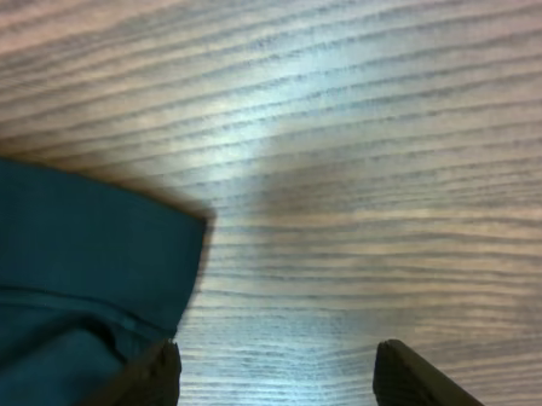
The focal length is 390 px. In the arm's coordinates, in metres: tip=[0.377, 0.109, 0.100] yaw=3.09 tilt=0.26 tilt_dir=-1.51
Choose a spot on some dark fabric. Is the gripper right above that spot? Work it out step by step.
Dark fabric: pixel (46, 261)
Spot straight below the gripper: (283, 248)
Offset right in the image ≈ -0.128 m
Offset up in the image ≈ -0.010 m
Image right, in the arm's axes = (cos(yaw), sin(yaw)) = (cos(3.09), sin(3.09)) = (-0.999, 0.052)
Image up, in the arm's axes = (-sin(yaw), cos(yaw)) = (-0.052, -0.999)
Move = offset right * image right + offset up * image up = -0.128 * (-0.999, 0.052) + (-0.010) * (-0.052, -0.999) = (0.128, 0.003) m
New position = tip + move = (0.377, 0.109) + (0.128, 0.003) = (0.505, 0.112) m
Distance to move = sqrt(0.128^2 + 0.003^2) = 0.128 m
Lined up (within 0.02 m)? 0.128 >= 0.02, so no
